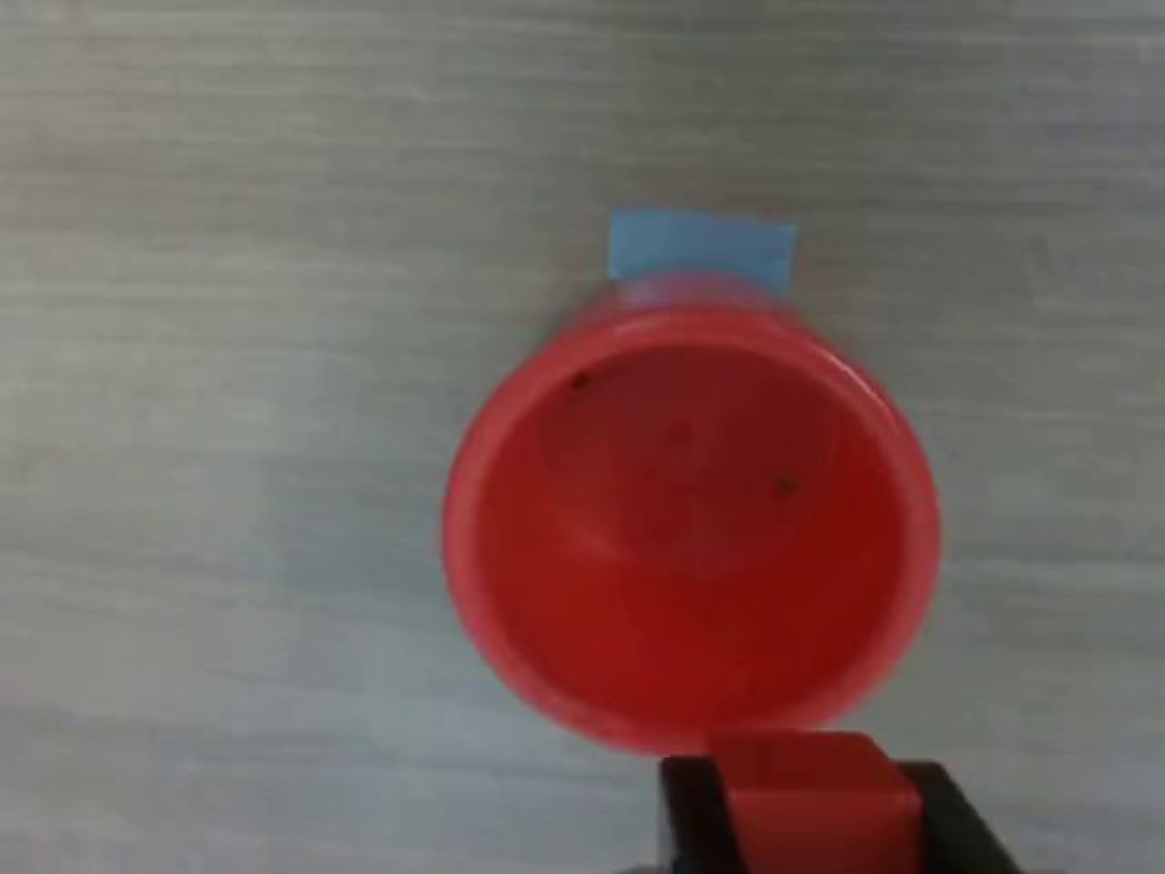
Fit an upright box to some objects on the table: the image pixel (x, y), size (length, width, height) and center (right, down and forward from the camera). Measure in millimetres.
- red plastic cup: [687, 518], [91, 88, 77], [22, 7, 248] mm

